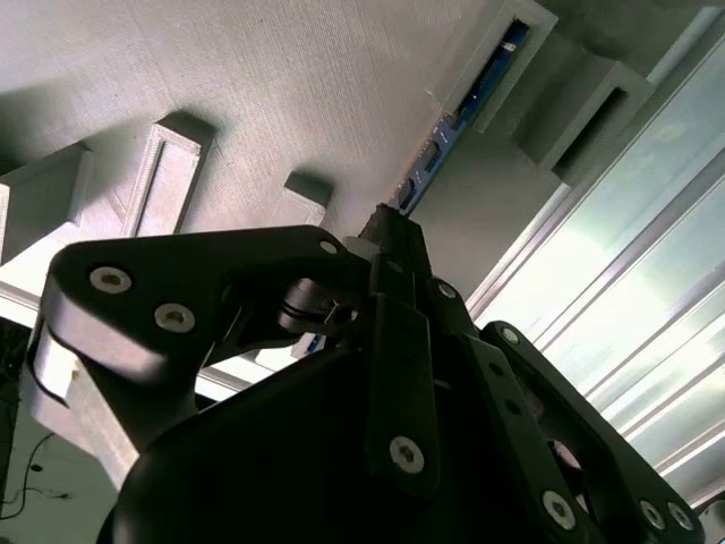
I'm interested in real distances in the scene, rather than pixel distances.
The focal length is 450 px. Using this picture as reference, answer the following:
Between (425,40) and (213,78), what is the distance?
71mm

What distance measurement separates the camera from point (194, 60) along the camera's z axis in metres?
0.147

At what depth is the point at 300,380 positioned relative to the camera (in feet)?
0.253

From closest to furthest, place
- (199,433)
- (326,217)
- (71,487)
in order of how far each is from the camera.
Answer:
(199,433) < (326,217) < (71,487)

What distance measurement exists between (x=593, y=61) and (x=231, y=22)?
112 mm

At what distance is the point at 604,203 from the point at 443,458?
0.468 ft

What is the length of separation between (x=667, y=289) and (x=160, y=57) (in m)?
0.221

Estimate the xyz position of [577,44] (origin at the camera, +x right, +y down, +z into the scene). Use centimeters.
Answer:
(6.9, -7.1, 14.2)

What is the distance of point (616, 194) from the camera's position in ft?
0.569

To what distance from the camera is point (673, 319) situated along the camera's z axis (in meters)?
0.203

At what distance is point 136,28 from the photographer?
14.3cm

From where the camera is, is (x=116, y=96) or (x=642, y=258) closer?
(x=116, y=96)

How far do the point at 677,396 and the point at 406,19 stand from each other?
0.736 feet

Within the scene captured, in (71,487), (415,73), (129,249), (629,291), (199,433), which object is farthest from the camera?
(71,487)

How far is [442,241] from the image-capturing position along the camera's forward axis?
18.0 centimetres

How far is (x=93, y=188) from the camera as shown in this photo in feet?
0.566

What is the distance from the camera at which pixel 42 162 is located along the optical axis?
14.6 centimetres

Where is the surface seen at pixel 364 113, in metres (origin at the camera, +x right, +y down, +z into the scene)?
(0.001, -0.053, 0.155)

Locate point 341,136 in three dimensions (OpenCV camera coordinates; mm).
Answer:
(-7, -47, 159)

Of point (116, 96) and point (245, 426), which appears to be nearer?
point (245, 426)

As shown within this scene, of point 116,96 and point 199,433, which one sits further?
point 116,96

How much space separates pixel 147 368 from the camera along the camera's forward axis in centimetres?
6.8

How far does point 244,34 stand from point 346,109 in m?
0.040
